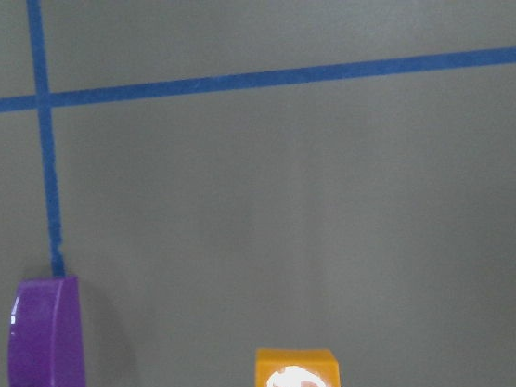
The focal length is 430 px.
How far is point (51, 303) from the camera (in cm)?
27.4
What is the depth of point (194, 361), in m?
0.295
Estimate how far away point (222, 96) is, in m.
0.288
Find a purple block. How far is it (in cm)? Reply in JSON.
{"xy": [45, 354], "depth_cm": 26.4}
